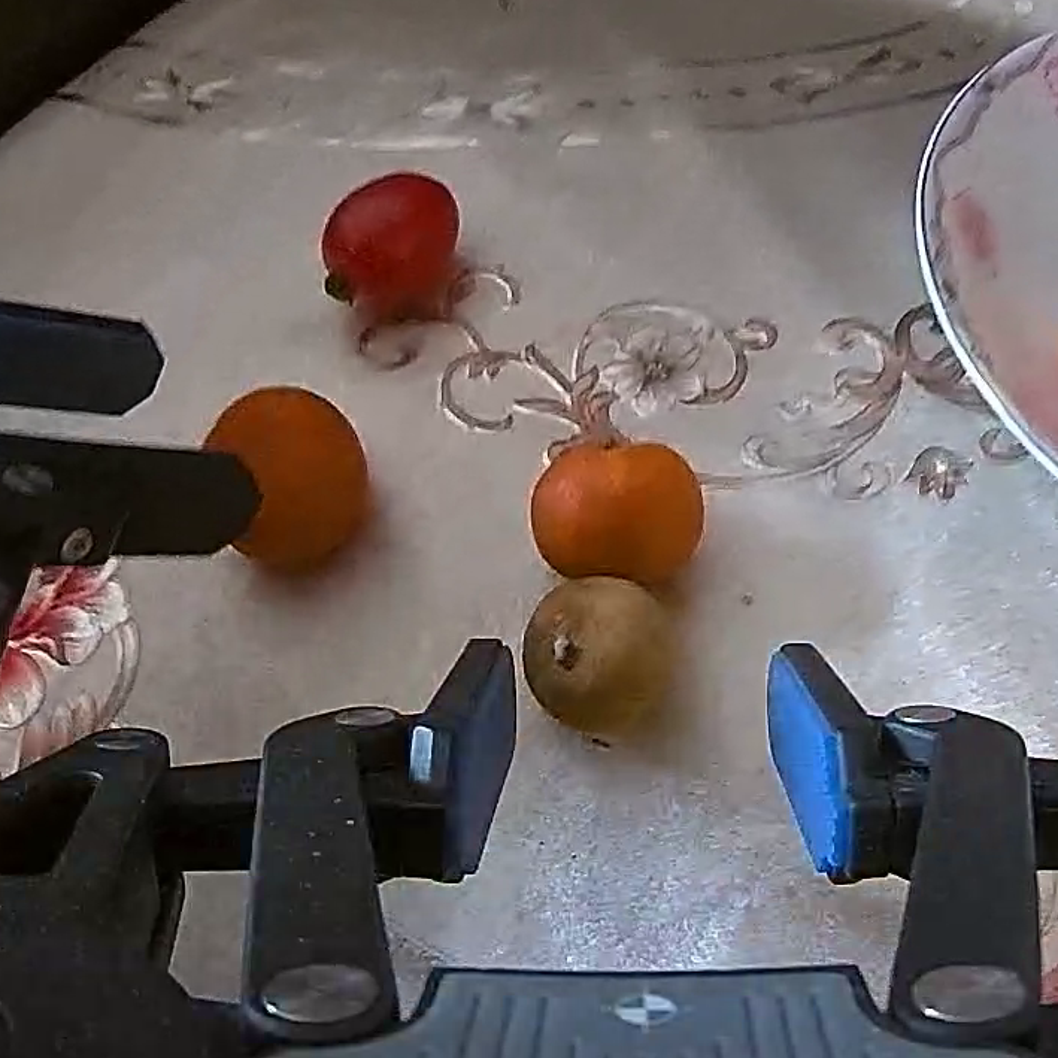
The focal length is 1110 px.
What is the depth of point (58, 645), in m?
0.210
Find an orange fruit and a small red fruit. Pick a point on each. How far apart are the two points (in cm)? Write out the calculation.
Orange fruit: at (302, 449), depth ≈ 20.7 cm
Small red fruit: at (393, 233), depth ≈ 24.8 cm
Gap in the image plane ≈ 4.9 cm
Depth gap = 24.8 − 20.7 = 4.1 cm
Distance = √(gap in the image plane² + depth gap²) = √(4.9² + 4.1²) = 6.4 cm
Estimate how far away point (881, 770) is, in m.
0.098
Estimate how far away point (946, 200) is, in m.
0.225
